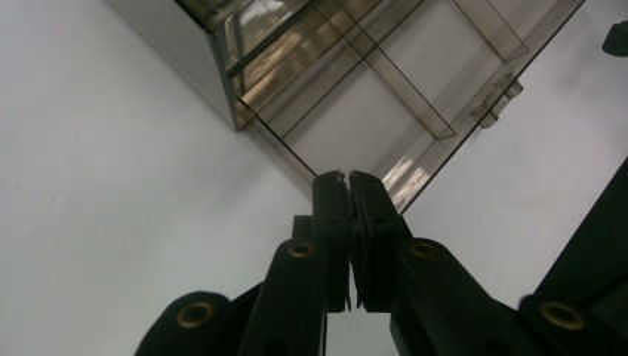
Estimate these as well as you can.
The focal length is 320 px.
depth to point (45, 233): 15 cm.
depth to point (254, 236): 17 cm.
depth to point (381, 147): 18 cm.
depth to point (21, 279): 15 cm.
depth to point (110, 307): 15 cm.
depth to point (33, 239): 15 cm.
